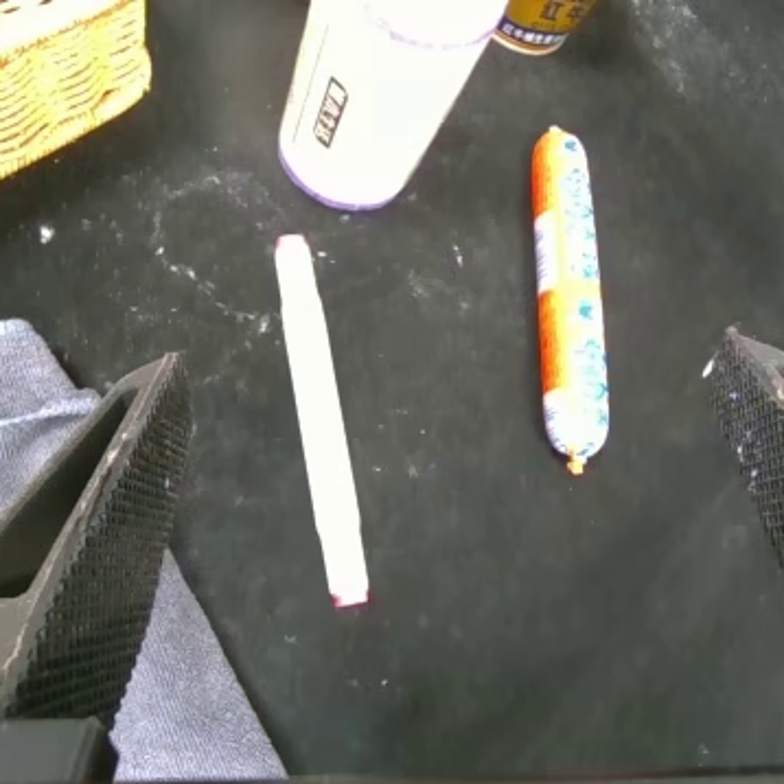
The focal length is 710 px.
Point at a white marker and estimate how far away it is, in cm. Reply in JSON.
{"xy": [303, 314], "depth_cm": 29.4}
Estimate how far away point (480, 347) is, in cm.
32.5
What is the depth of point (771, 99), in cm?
45.2
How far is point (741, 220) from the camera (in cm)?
40.8
